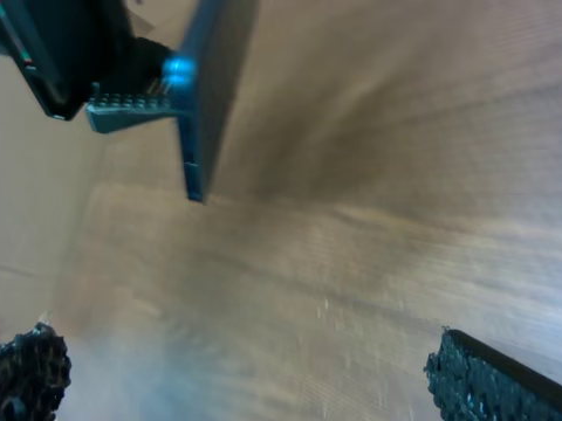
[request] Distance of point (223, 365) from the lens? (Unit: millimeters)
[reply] 376 mm.
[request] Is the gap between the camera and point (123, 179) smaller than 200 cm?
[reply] Yes.
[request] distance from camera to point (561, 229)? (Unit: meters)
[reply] 0.228 m.
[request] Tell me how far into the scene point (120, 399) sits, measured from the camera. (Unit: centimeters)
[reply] 48.4 cm.
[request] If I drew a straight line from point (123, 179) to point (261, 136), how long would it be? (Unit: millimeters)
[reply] 383 mm.
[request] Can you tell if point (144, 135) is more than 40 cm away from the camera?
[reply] Yes.
